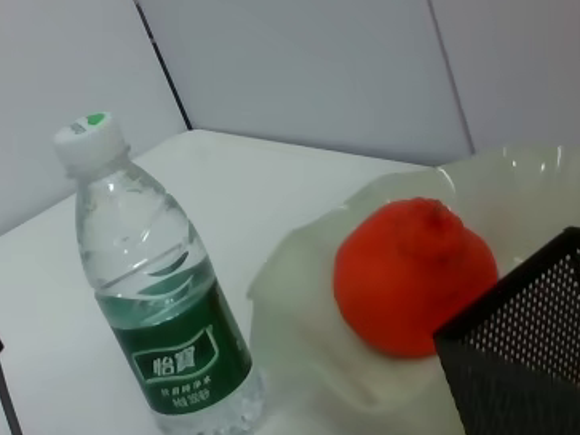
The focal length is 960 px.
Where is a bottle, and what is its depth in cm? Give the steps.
Position in the image: (149, 272)
Edges: (99, 306), (209, 257)
Apparent size = √((209 - 99)² + (306 - 257)²) = 120 px
Real size ≈ 5.8 cm
Depth = focal length · real size / apparent size = 960 · 5.8 / 120 = 46.4 cm
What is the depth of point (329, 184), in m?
0.745
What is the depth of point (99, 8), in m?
0.952
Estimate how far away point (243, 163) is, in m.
0.856
